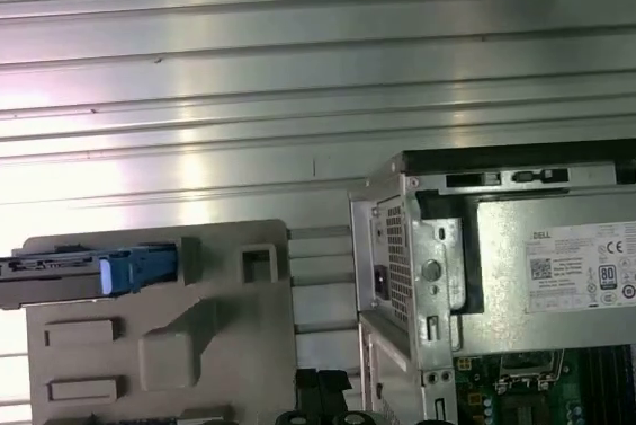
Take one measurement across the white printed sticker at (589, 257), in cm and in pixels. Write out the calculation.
Actual span: about 4.1 cm
Opposite edges: (587, 226), (593, 308)
Span in pixels = sqrt((593 - 587)^2 + (308 - 226)^2) = 82 px
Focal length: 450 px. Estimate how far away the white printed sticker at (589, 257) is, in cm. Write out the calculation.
Distance from the camera = focal length * actual span / span in pixels = 450 * 4.1 / 82 = 22.5 cm
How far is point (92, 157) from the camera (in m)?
0.378
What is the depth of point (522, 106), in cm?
38.5
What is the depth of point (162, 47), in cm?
38.0
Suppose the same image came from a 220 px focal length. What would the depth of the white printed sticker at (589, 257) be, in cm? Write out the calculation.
Distance from the camera = focal length * actual span / span in pixels = 220 * 4.1 / 82 = 11.0 cm
